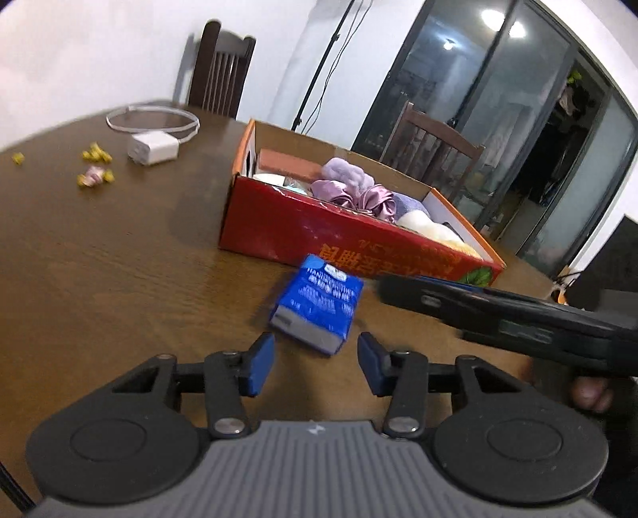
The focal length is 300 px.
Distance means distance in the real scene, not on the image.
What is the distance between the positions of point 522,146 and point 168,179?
232.1 cm

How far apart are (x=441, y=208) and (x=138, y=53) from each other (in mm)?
667

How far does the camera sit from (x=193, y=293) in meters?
0.20

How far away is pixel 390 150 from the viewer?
1.20m

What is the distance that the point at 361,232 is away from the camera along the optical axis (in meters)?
0.25

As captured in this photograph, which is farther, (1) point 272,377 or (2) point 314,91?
(2) point 314,91

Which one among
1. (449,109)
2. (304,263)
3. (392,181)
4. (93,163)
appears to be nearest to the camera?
(304,263)

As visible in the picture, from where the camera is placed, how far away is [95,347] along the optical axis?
5.34 inches

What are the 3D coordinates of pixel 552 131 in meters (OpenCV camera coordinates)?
(2.608, -1.495, 2.282)

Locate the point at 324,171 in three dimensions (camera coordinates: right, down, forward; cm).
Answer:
(1.0, -12.2, 37.1)

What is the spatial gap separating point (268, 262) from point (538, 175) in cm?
367.4

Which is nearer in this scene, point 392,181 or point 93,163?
point 93,163

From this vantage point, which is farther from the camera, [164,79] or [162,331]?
[164,79]

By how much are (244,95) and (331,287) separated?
1.30m

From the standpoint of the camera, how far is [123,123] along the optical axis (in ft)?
1.29

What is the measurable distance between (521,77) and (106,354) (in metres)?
2.47

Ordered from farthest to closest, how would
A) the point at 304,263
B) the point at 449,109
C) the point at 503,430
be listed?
the point at 449,109 > the point at 304,263 > the point at 503,430

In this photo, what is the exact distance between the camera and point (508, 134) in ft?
5.57

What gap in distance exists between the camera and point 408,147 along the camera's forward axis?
1204 millimetres

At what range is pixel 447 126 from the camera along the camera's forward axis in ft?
3.56

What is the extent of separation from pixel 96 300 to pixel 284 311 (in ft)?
0.43

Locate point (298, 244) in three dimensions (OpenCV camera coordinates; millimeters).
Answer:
(-16, -19, 252)

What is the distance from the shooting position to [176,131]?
0.43 m
